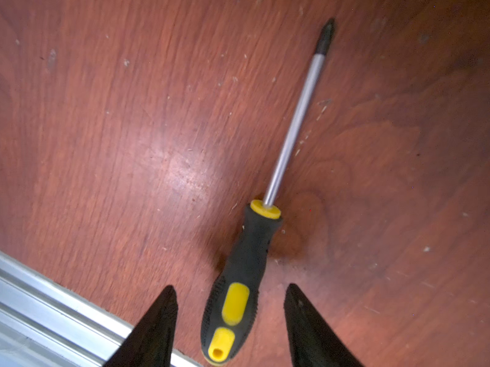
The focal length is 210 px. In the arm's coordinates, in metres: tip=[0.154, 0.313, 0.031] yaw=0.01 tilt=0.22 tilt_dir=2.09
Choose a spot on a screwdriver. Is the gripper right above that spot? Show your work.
Screwdriver: pixel (231, 303)
Spot straight below the gripper: (237, 299)
Error right in the picture ≈ -0.002 m
Error up in the picture ≈ 0.001 m
Picture right, in the arm's axes = (cos(yaw), sin(yaw)) = (cos(0.01), sin(0.01)) = (1.000, 0.010)
Picture up, in the arm's axes = (-sin(yaw), cos(yaw)) = (-0.010, 1.000)
Move = error right × picture right + error up × picture up = -0.002 × (1.000, 0.010) + 0.001 × (-0.010, 1.000) = (-0.002, 0.001) m
New position = tip + move = (0.154, 0.313) + (-0.002, 0.001) = (0.152, 0.314) m
Length of the move = √((-0.002)² + 0.001²) = 0.002 m
Lined up (within 0.02 m)? 0.002 < 0.02, so yes
